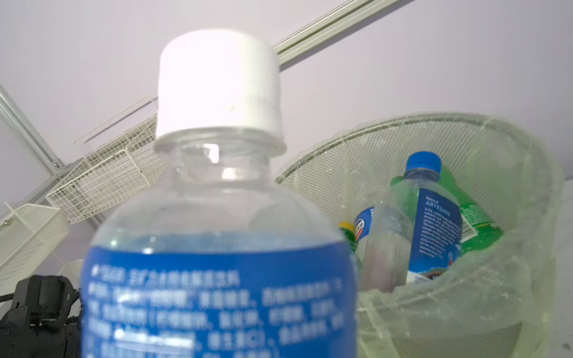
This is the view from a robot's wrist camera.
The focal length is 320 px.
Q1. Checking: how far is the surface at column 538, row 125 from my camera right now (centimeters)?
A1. About 62.3 cm

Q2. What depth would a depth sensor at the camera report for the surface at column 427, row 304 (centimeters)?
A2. About 21.4 cm

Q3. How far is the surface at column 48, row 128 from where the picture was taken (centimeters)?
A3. About 70.6 cm

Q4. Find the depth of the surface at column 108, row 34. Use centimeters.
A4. About 59.0 cm

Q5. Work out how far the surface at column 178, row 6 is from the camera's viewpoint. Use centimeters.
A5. About 56.1 cm

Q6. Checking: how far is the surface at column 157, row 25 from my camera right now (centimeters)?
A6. About 57.8 cm

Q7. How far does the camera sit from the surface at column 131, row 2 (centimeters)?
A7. About 56.2 cm

